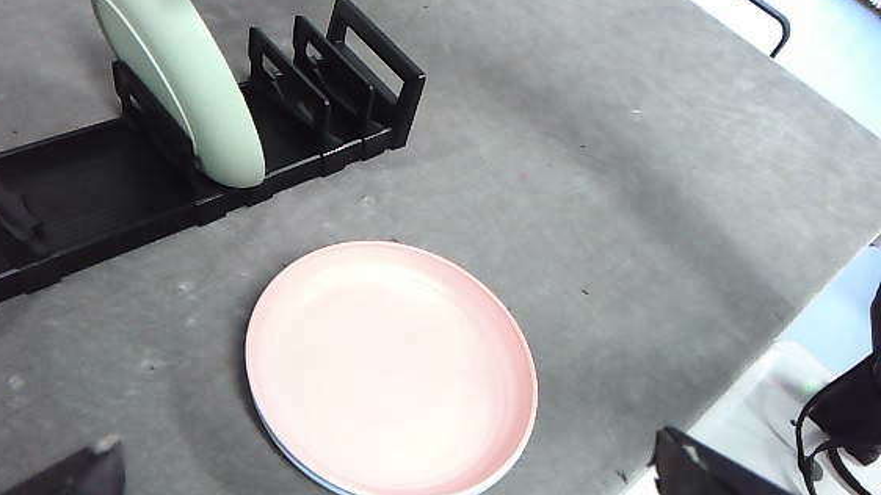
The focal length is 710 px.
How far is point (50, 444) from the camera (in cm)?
42.7
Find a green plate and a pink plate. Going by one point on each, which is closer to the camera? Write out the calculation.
Green plate: at (168, 47), depth: about 41.2 cm
Pink plate: at (389, 367), depth: about 50.7 cm
Comparison: 41.2 < 50.7
Answer: green plate
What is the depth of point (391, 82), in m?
0.688
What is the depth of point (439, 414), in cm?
49.2
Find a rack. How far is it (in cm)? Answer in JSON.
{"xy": [35, 196], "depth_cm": 52.5}
